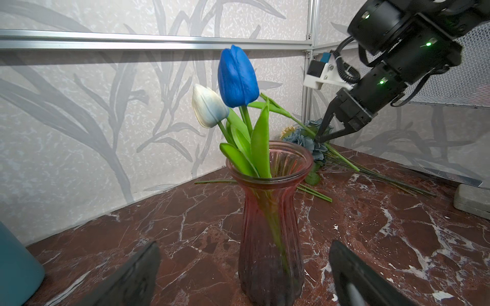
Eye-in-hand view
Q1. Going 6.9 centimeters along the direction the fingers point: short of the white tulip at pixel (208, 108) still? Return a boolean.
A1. true

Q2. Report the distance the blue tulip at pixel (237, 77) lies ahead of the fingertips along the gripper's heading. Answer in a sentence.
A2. The approach depth from the fingertips to the blue tulip at pixel (237, 77) is about 6.7 centimeters.

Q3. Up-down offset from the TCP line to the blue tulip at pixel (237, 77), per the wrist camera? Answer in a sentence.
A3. In the gripper frame, the vertical correction needed to align with the blue tulip at pixel (237, 77) is 7.8 centimeters up.

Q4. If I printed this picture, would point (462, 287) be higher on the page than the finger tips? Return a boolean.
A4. False.

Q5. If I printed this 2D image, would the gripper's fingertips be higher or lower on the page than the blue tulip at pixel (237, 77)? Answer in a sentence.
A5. In the 2D image, the gripper's fingertips appear lower than the blue tulip at pixel (237, 77).

